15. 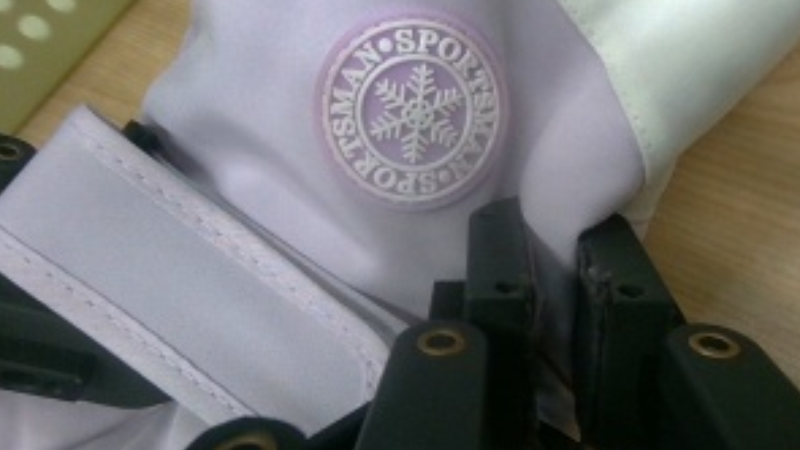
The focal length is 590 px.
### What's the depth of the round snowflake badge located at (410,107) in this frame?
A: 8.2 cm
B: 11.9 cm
A: 8.2 cm

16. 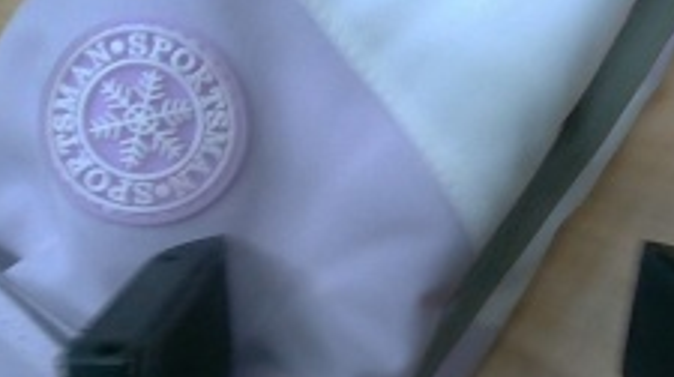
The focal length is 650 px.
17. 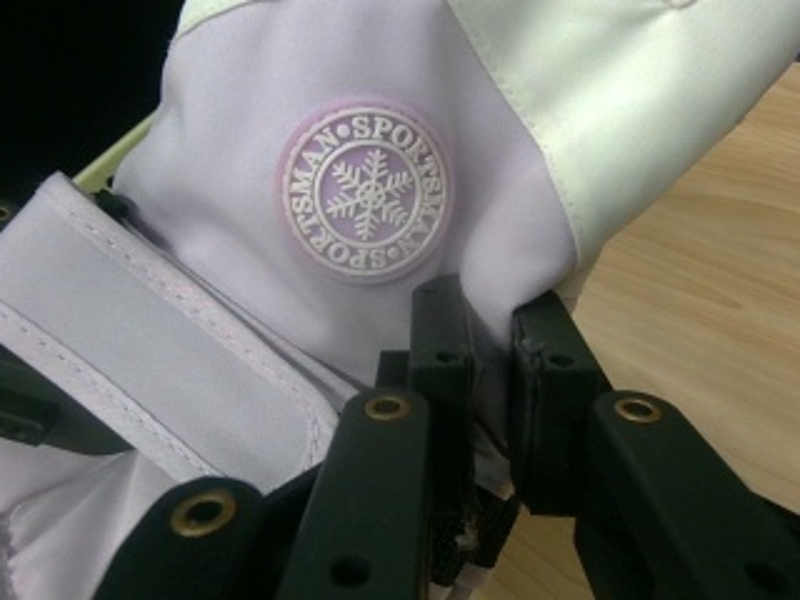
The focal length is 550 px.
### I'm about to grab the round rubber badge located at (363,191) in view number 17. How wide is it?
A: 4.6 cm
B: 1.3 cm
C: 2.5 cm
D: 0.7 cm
C: 2.5 cm

